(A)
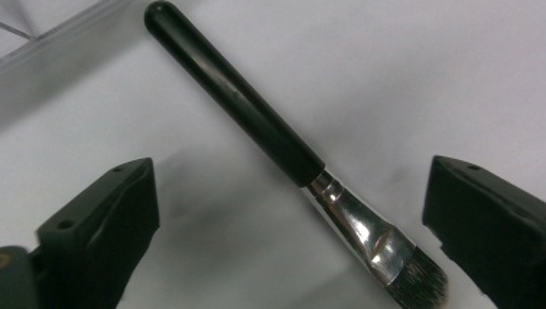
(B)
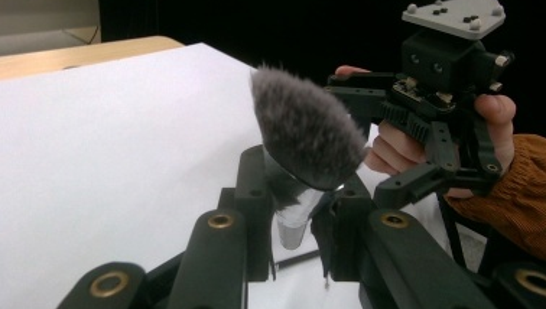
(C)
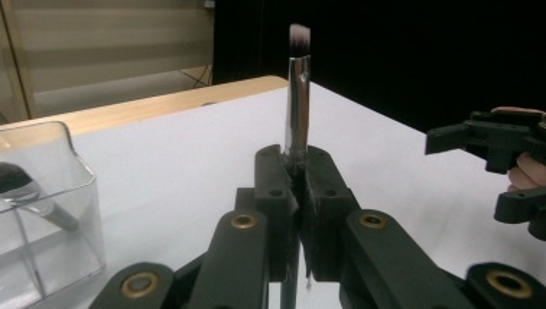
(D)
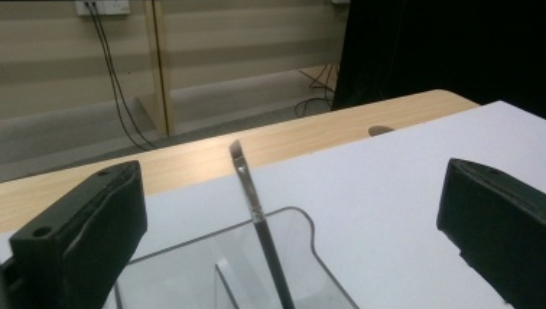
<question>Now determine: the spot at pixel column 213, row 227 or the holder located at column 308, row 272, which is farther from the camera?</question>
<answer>the spot at pixel column 213, row 227</answer>
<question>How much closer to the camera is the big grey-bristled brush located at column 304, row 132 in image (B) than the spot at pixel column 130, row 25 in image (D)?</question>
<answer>108.0 centimetres</answer>
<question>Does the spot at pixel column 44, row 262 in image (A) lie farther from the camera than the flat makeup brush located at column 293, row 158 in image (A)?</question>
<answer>nope</answer>
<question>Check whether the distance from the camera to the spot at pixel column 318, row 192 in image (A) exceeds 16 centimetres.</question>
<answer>nope</answer>
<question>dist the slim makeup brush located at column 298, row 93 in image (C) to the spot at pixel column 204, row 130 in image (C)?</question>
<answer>36.6 centimetres</answer>
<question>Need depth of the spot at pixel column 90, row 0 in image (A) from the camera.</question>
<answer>9.6 centimetres</answer>
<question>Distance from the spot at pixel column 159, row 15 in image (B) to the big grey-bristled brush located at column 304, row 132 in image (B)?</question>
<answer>151.8 centimetres</answer>
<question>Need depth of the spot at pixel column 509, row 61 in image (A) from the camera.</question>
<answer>11.6 centimetres</answer>
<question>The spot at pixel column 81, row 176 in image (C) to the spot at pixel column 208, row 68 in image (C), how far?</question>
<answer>187.4 centimetres</answer>
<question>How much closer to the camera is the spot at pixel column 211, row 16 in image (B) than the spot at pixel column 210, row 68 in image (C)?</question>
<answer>77.4 centimetres</answer>
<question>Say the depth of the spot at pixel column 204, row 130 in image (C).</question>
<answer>43.8 centimetres</answer>
